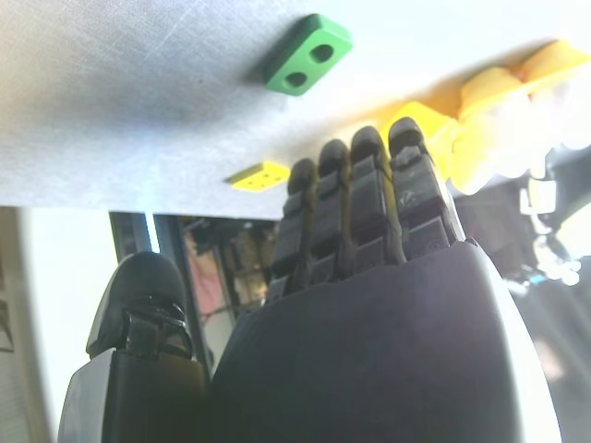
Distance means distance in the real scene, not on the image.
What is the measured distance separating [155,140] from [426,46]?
0.522 ft

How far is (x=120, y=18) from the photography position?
9.9cm

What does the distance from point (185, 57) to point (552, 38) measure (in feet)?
0.720

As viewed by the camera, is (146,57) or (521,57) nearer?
(146,57)

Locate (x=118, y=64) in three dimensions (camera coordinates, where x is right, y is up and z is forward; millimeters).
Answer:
(-77, 67, 117)

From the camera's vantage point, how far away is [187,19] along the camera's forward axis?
0.352 feet

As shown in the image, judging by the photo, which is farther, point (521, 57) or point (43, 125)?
point (521, 57)

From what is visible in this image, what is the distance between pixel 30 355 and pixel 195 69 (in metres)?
0.448

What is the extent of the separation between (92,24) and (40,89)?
0.137 ft

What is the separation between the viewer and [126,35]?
0.348 ft

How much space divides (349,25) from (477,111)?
115 mm

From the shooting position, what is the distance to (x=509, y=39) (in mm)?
177

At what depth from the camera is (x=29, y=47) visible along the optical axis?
0.098 m

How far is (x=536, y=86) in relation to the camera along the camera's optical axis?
188 millimetres

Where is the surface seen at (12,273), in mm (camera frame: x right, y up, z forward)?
(-367, -46, 359)

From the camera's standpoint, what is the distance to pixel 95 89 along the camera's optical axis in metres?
0.126

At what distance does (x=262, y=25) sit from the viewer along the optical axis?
11.9cm

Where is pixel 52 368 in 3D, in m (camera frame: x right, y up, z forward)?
(-0.332, -0.168, 0.375)

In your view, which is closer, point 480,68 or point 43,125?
point 43,125

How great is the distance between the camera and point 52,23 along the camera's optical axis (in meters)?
0.093

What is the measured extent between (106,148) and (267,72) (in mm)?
100
